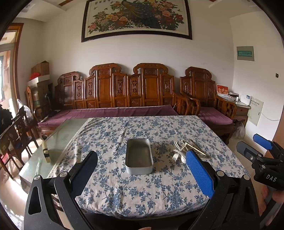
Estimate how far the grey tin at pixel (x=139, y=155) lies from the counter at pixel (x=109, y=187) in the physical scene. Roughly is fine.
approx. 0.2 m
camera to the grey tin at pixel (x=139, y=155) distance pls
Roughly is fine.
approx. 0.6 m
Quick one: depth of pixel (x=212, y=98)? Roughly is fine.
approx. 1.6 m
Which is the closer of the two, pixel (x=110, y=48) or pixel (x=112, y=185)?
pixel (x=112, y=185)
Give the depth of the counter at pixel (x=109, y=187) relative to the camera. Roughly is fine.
approx. 0.4 m
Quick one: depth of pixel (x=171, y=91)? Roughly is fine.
approx. 1.6 m
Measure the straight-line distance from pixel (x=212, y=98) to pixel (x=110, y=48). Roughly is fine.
approx. 1.9 m
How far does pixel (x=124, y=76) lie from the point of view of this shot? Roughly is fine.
approx. 1.5 m
